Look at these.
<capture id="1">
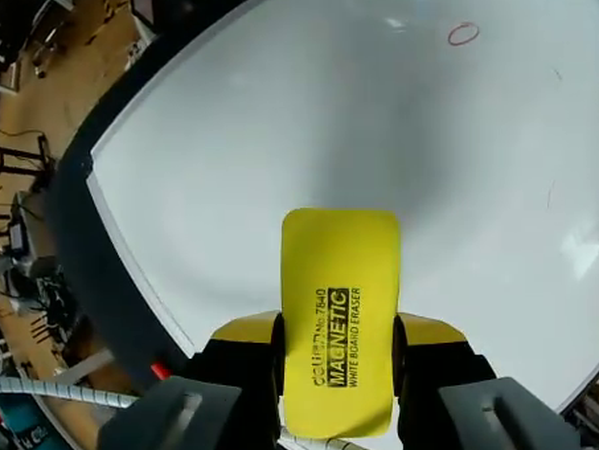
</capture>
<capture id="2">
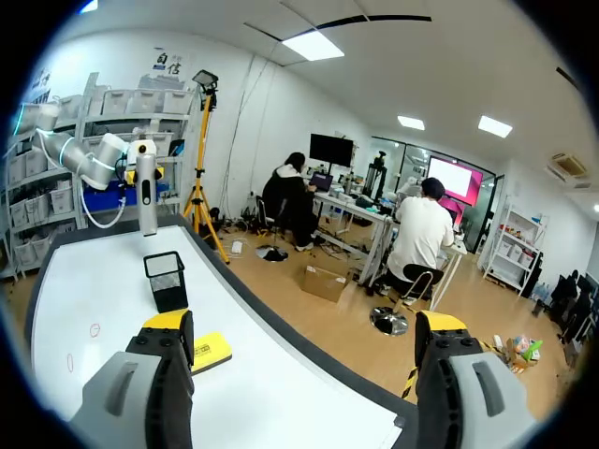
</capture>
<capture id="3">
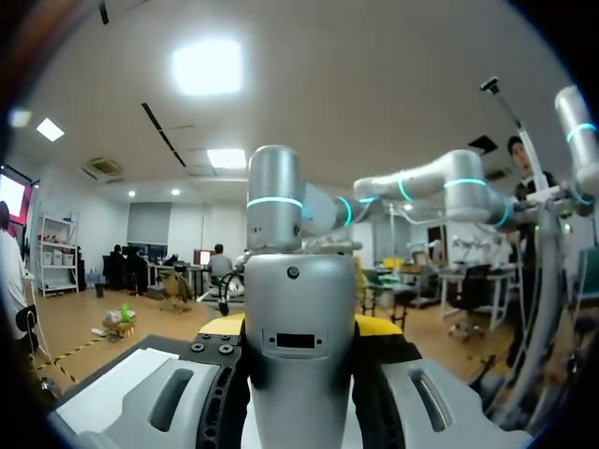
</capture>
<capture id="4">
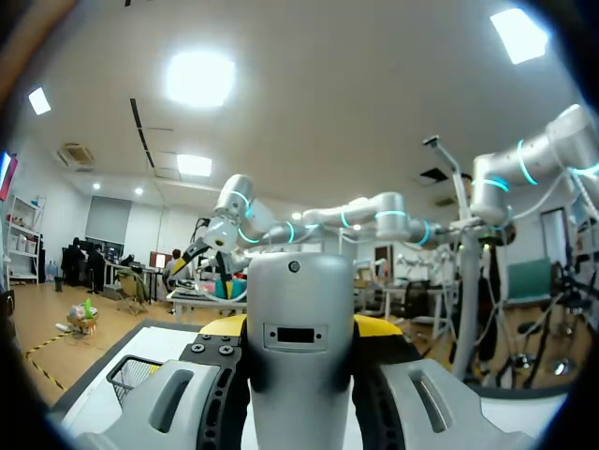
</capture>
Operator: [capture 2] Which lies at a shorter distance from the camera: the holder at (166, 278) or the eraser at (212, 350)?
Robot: The eraser
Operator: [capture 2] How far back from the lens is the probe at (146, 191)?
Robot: ~0.322 meters
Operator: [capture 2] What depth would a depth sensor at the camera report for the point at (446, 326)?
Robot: ~0.065 meters
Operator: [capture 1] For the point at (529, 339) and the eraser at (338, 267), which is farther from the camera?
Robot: The point at (529, 339)
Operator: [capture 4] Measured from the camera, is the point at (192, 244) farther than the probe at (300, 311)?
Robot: Yes
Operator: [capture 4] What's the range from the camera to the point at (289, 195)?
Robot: ~4.124 meters
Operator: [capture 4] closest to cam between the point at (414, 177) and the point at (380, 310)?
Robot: The point at (414, 177)
